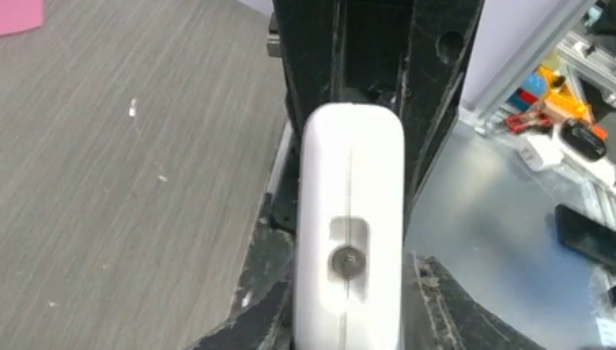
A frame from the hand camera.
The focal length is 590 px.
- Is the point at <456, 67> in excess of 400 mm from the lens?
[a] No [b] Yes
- a
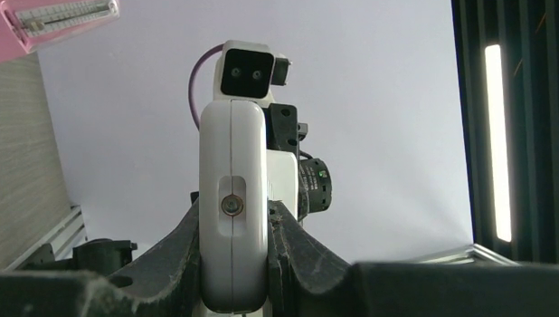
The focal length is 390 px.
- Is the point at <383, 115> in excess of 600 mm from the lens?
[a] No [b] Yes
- b
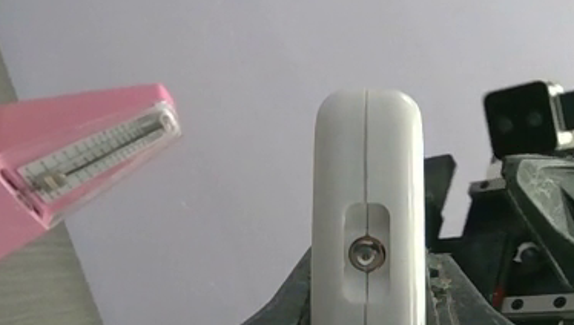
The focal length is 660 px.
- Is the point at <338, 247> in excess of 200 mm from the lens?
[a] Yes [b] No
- b
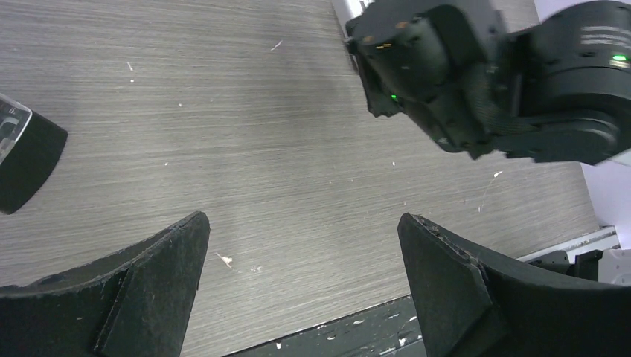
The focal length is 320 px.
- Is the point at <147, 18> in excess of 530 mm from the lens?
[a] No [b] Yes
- a
